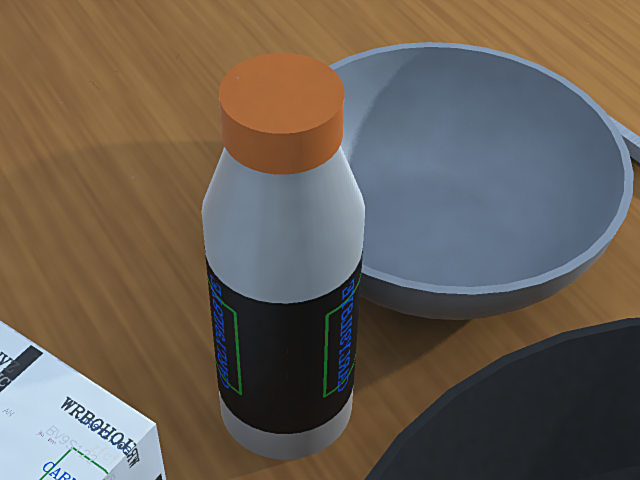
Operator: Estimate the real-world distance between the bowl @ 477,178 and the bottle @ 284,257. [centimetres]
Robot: 16.9
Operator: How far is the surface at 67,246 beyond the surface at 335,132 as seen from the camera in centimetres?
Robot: 14.3
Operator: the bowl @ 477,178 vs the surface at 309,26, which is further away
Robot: surface at 309,26
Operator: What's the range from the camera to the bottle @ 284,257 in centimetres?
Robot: 26.5
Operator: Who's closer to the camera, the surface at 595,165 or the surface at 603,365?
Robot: surface at 603,365
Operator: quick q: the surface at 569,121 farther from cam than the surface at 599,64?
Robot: no
